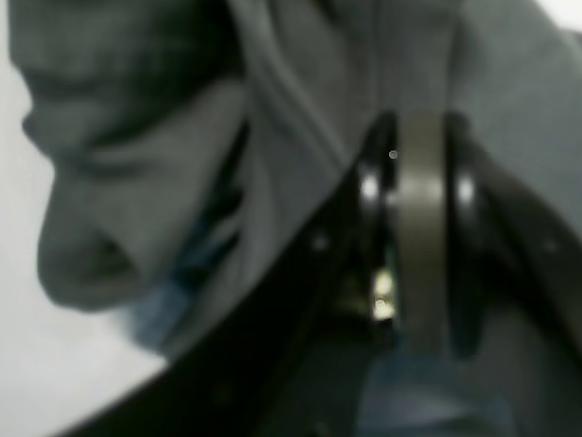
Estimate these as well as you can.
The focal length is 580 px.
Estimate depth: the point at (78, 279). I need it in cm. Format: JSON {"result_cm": 16.4}
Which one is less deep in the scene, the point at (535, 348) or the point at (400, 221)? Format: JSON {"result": "point at (535, 348)"}
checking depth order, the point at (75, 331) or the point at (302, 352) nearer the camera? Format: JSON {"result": "point at (302, 352)"}
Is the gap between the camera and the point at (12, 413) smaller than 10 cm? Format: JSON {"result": false}
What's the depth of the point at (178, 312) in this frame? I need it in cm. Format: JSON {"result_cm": 19.3}
